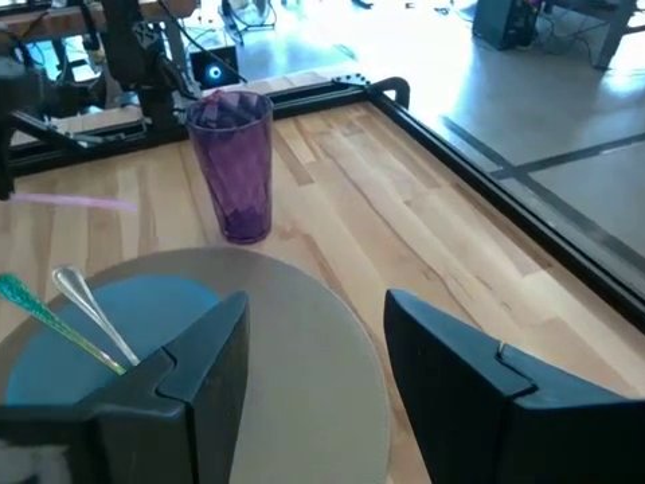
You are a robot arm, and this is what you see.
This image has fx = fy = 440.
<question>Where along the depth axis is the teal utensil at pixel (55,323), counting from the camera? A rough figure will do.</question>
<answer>Looks like 34 centimeters.</answer>
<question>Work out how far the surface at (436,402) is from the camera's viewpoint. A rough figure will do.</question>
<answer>It's roughly 8 centimeters from the lens.</answer>
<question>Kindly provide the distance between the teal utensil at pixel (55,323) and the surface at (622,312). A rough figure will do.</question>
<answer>Approximately 51 centimeters.</answer>
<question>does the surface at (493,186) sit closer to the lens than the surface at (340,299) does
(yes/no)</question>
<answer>no</answer>
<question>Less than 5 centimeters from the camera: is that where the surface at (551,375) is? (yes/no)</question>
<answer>no</answer>
